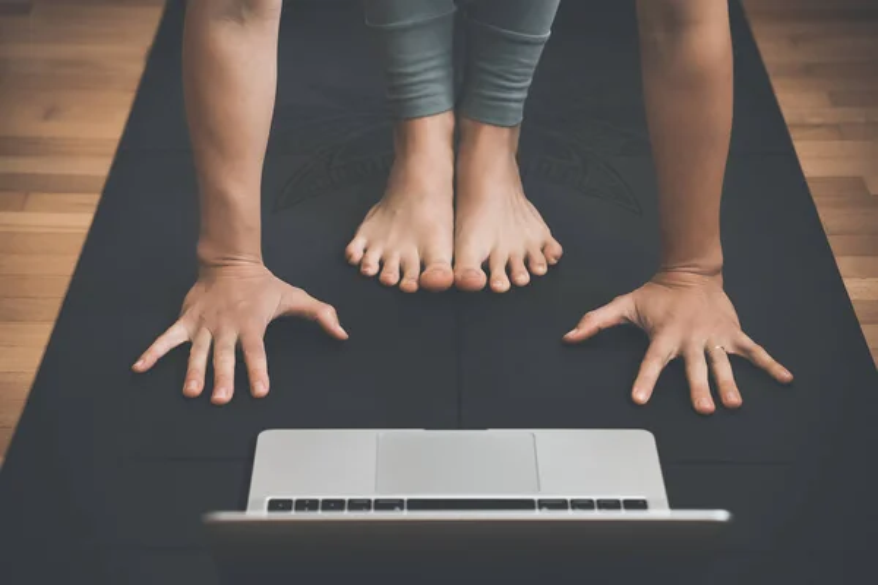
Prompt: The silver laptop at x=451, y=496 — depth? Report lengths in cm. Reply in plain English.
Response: 108 cm.

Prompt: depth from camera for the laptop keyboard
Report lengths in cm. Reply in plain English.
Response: 108 cm or so.

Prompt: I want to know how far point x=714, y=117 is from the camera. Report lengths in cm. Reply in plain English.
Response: The camera is 115 cm from point x=714, y=117.

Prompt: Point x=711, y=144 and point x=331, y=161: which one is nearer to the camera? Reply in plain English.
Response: Point x=711, y=144 is closest.

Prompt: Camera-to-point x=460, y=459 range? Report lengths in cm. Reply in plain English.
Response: Somewhere near 111 cm.

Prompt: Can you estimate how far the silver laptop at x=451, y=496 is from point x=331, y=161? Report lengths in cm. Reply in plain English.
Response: 43 cm

